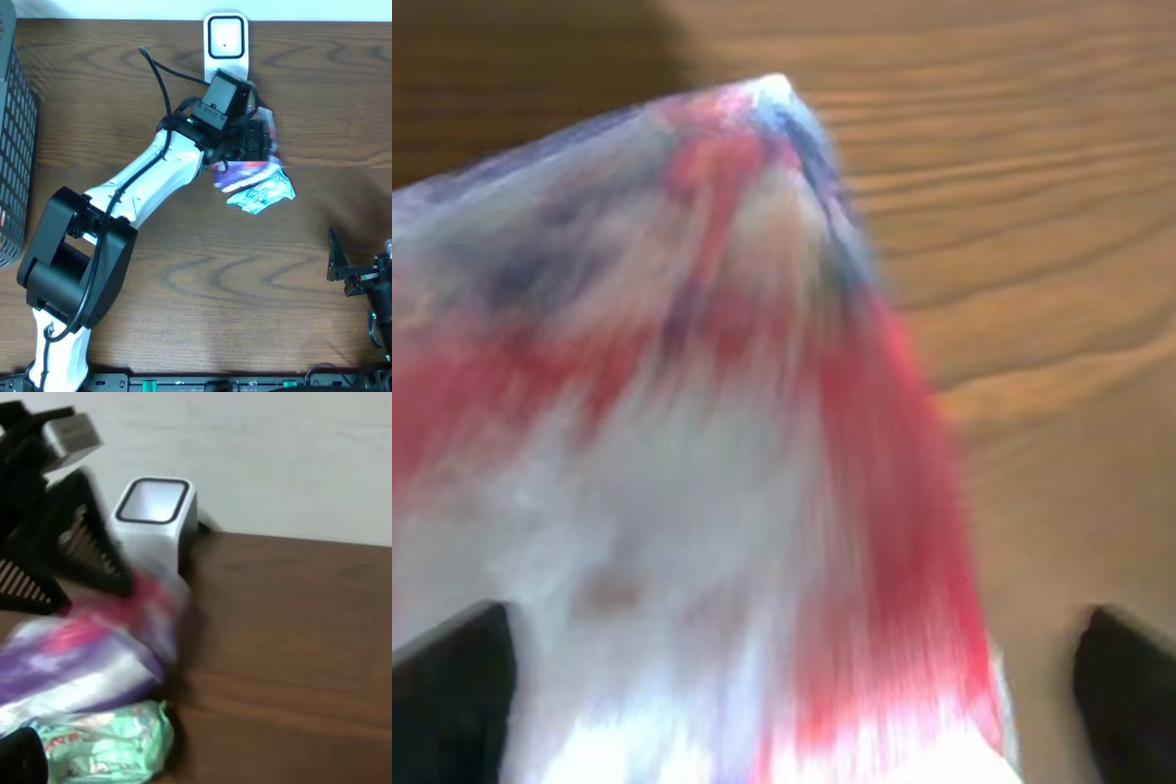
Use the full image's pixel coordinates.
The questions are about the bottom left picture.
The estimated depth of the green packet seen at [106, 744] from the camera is 0.265 m.
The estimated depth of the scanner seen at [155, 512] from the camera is 0.521 m.
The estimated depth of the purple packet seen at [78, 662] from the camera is 0.306 m.
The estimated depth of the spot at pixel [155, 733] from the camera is 0.275 m.
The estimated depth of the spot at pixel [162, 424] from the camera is 0.599 m.
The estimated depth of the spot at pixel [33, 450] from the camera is 0.254 m.
